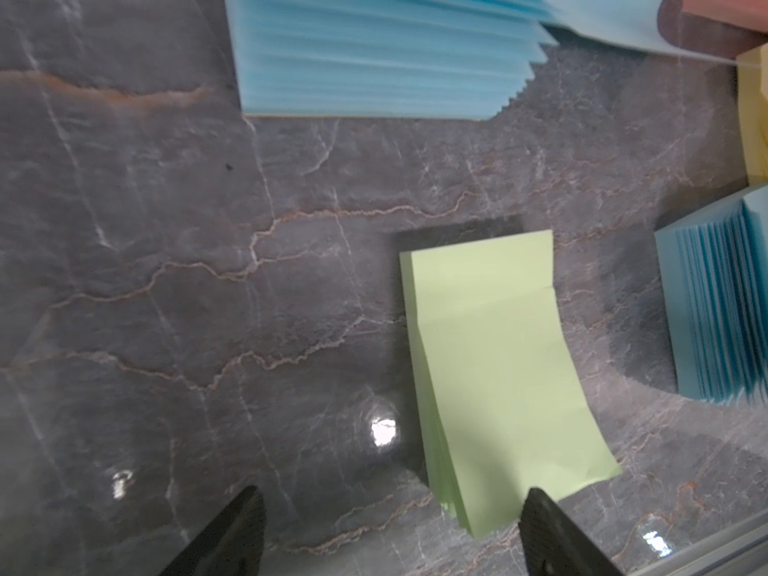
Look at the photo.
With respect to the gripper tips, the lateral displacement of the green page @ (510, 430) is 37 millimeters to the right.
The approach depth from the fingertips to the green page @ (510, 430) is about 15 millimeters.
